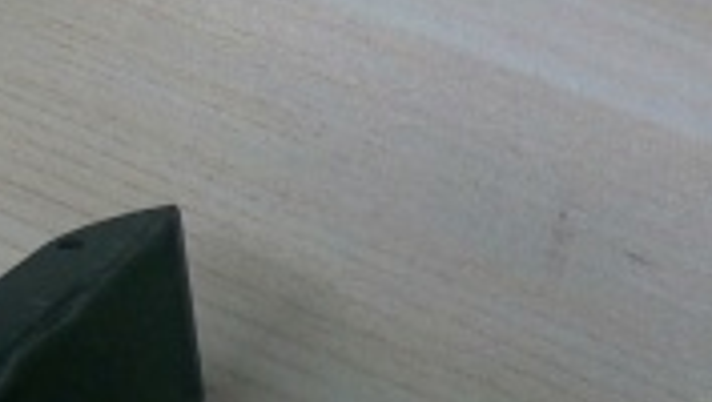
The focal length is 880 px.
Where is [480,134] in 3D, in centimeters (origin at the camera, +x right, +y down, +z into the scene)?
(1.6, -0.9, 11.2)

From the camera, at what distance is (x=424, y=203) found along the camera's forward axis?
0.11 m

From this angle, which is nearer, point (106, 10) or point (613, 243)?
point (613, 243)

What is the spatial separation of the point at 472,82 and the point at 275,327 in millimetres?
40

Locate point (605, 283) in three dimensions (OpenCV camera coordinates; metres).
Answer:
(0.029, 0.010, 0.101)

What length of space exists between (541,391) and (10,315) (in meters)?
0.05

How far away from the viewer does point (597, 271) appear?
101 mm

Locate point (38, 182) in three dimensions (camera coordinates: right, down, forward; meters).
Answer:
(-0.039, -0.002, 0.121)

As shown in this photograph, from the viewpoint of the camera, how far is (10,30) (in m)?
0.13

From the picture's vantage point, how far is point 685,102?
0.357ft

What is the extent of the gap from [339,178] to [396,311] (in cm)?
1.9

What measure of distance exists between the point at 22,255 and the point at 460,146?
5.5 cm

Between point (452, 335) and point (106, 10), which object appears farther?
point (106, 10)

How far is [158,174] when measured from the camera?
11.8cm

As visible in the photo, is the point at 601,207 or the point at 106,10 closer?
the point at 601,207

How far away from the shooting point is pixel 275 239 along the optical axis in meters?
0.11

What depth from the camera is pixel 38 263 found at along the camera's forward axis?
7.7 cm

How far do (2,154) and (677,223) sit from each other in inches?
3.42

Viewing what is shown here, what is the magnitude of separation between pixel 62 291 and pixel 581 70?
0.07 metres

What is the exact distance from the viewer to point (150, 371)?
8.1 cm

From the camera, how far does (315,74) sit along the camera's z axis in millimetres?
121
